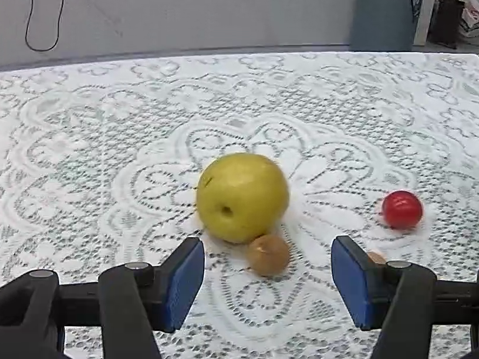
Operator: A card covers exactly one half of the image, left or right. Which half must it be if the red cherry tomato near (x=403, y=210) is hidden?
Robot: right
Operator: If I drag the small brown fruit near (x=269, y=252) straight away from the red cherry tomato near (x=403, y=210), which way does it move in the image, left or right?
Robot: left
